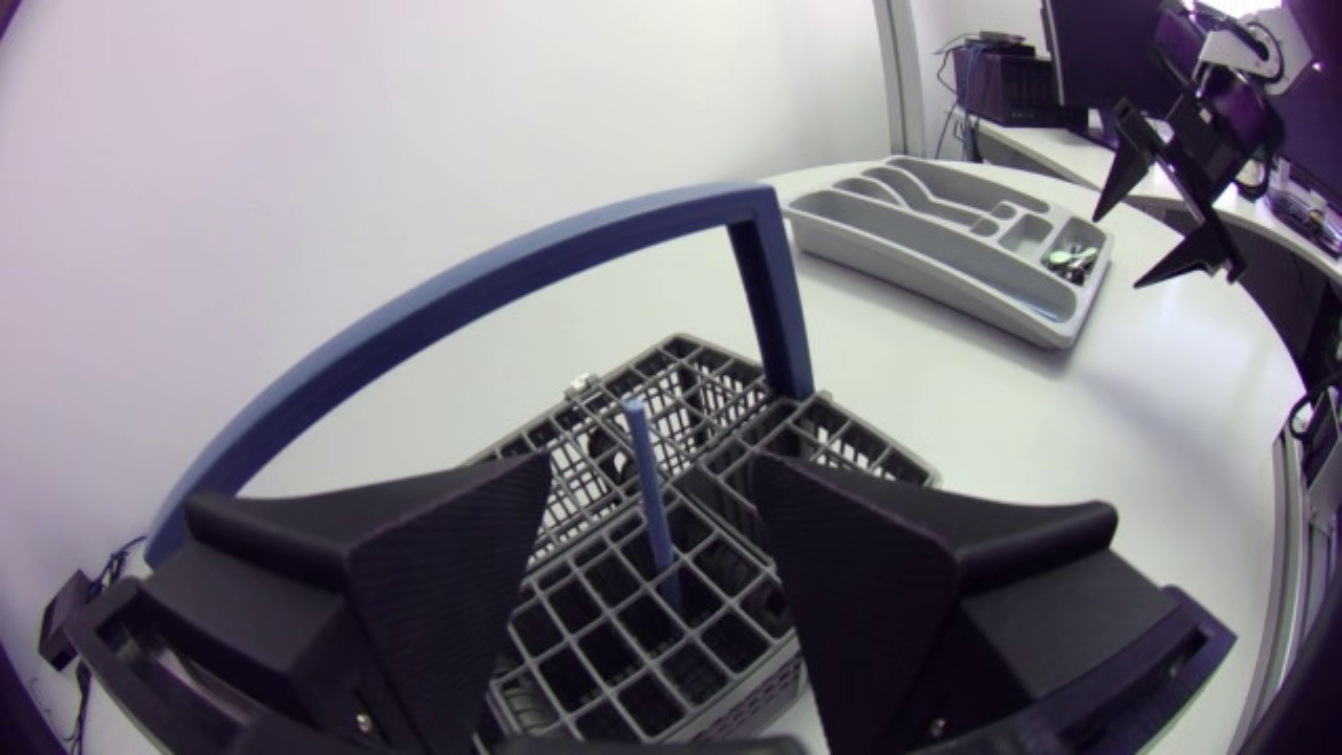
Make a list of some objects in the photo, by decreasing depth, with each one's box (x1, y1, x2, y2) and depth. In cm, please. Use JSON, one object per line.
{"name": "gray cutlery tray", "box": [784, 157, 1113, 348], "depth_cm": 39.3}
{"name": "gray dishwasher cutlery basket", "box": [147, 185, 937, 753], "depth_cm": 12.0}

